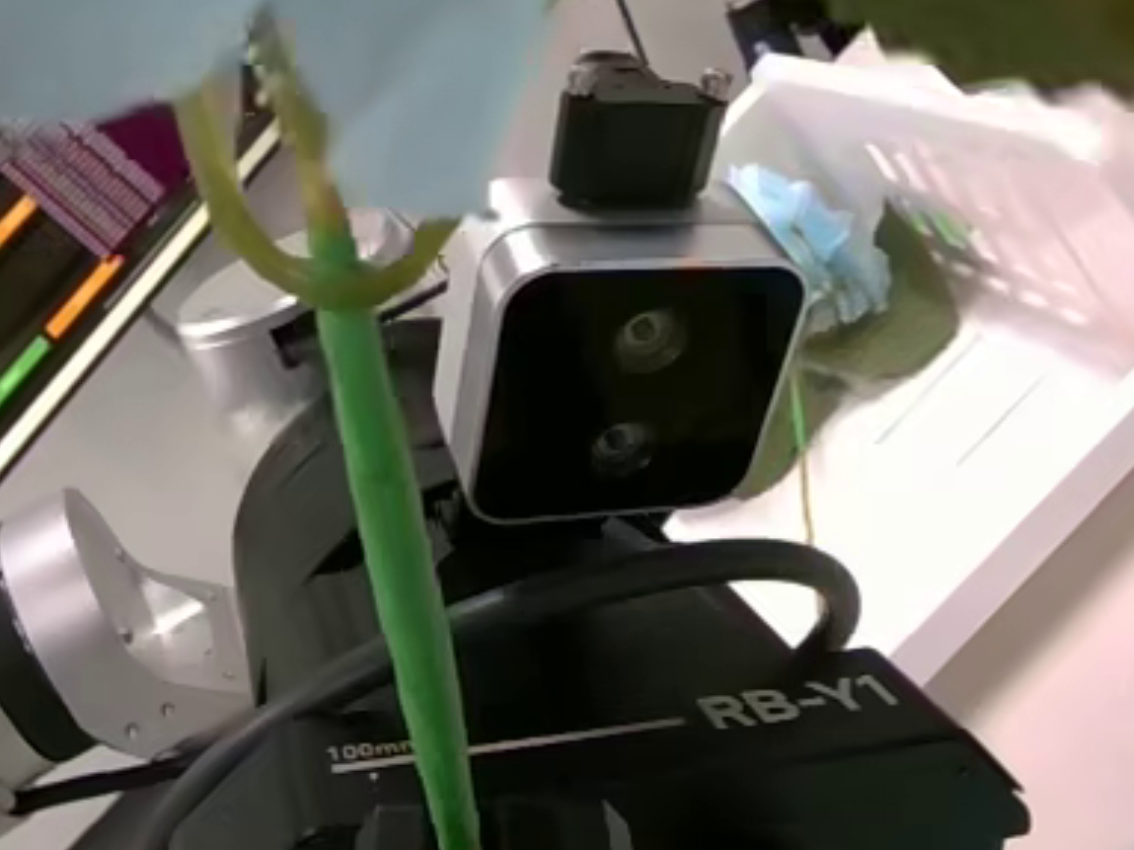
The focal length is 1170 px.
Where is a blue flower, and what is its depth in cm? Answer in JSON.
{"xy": [815, 217], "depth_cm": 60.1}
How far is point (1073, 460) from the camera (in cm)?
42.4
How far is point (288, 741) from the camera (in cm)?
14.8
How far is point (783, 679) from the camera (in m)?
0.165
